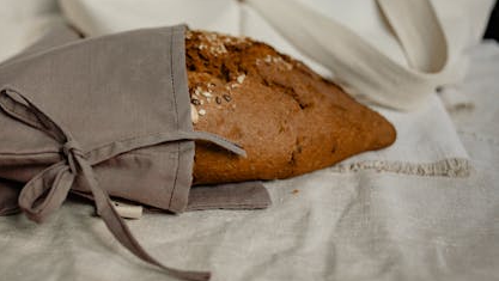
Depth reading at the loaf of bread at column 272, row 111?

23.3 inches

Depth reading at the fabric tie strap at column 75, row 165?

21.0 inches

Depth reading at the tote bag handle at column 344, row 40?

27.9 inches

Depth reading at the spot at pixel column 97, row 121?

21.5 inches

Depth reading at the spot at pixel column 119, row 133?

21.4 inches

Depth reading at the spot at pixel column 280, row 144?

23.0 inches

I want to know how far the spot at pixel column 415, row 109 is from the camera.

28.0 inches

